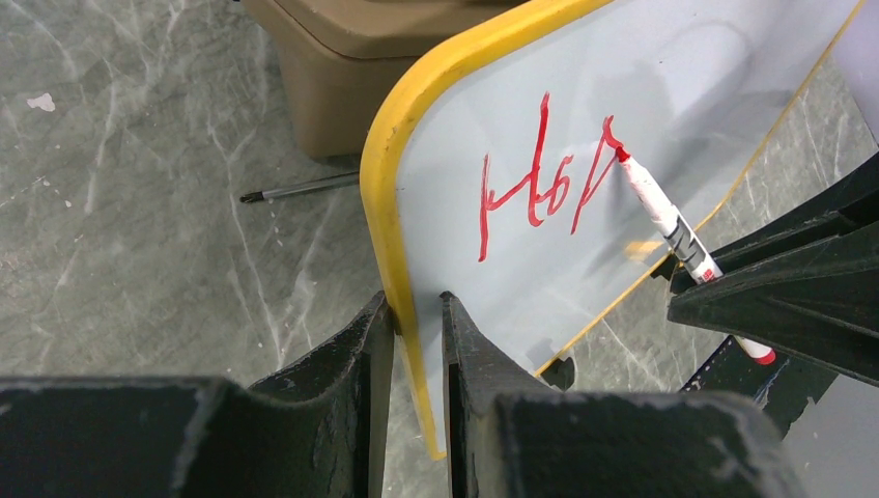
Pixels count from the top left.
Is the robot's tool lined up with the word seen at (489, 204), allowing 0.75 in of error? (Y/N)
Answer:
N
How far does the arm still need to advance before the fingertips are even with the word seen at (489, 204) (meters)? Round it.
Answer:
0.01 m
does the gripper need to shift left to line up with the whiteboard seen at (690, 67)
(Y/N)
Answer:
N
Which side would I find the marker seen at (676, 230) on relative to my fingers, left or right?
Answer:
right
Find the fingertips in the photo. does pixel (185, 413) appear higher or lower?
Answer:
lower
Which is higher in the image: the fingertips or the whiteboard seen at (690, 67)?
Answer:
the whiteboard seen at (690, 67)
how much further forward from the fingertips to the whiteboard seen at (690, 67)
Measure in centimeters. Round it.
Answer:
8 cm
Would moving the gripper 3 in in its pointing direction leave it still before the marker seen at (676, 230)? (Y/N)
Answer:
N
